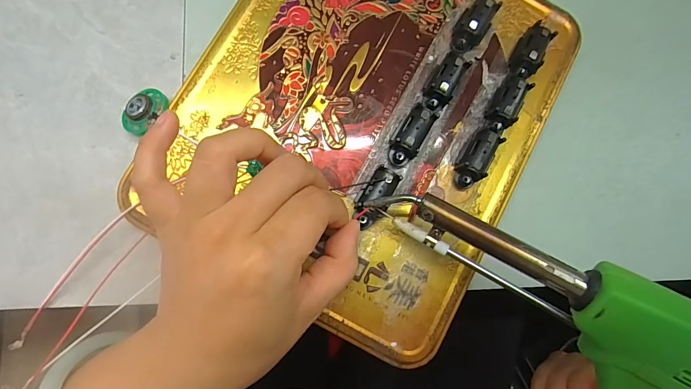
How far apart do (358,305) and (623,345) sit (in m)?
0.12

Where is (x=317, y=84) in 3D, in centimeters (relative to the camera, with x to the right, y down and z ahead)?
(-1.6, -6.3, 21.3)

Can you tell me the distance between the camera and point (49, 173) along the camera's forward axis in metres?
0.21

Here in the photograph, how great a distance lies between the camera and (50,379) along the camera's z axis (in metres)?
0.17

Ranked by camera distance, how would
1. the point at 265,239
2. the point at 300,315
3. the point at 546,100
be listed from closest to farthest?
the point at 265,239 → the point at 300,315 → the point at 546,100

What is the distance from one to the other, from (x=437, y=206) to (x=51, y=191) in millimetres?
207

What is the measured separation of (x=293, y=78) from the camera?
0.697 feet

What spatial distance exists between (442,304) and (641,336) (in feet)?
0.28

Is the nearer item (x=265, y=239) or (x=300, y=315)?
(x=265, y=239)

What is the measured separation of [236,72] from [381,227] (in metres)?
0.12

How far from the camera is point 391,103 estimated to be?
0.709 feet

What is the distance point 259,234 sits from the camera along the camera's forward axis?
14.2cm

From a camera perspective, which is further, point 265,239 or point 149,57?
point 149,57

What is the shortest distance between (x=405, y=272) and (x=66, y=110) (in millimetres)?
211

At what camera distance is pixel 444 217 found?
0.581ft

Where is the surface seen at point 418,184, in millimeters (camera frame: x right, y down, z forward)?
(42, -6, 213)

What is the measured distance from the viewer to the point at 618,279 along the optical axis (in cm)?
15.5

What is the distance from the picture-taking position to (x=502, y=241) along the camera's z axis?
17.0cm

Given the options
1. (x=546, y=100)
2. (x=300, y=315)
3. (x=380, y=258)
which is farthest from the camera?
(x=546, y=100)

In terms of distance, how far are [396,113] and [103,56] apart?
17.3 cm

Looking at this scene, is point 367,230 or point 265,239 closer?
point 265,239

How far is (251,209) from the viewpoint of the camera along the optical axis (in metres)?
0.15

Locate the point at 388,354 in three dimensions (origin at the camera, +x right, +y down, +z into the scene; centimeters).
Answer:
(2.3, 8.6, 20.2)
